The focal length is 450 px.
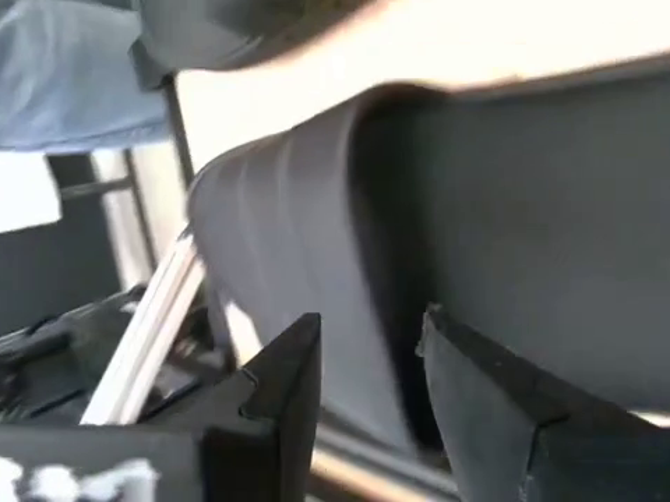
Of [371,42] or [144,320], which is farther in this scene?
[144,320]

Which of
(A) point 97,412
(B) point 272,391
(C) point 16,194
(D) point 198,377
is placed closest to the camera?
(B) point 272,391

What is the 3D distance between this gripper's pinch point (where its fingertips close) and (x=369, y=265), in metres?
0.024

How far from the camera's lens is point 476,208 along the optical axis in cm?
15.2

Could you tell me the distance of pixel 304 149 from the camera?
5.45 inches

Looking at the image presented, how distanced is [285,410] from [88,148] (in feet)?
2.497

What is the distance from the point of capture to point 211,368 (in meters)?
0.306

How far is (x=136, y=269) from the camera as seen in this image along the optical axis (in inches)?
84.23

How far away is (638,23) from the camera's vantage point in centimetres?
12.4

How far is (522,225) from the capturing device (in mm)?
145

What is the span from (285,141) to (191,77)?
136mm

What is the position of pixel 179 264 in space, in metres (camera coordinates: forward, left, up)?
(0.268, 0.093, -0.008)

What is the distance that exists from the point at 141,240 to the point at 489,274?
210.3cm

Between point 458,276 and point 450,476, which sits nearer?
point 458,276

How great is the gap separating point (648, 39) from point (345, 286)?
10.7cm

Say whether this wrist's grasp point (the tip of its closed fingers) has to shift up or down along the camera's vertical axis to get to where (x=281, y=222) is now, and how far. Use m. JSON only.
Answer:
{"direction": "up", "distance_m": 0.029}

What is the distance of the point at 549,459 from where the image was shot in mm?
56

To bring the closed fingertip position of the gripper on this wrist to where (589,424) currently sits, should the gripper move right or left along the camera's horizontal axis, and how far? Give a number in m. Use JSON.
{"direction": "right", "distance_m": 0.023}

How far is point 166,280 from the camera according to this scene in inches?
10.46

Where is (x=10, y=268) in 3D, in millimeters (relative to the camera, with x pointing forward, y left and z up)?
(1768, 1297, -70)

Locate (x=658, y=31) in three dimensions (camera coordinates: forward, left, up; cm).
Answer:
(12.2, -8.7, 5.9)

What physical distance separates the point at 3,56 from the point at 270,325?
55.0 cm

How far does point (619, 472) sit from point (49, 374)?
0.488m

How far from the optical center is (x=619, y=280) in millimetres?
135

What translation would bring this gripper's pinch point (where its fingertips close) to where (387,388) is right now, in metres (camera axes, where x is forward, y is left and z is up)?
(0.028, -0.007, -0.022)

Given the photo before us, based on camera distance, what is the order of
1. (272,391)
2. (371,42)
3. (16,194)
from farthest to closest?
(16,194)
(371,42)
(272,391)

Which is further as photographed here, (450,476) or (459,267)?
(450,476)
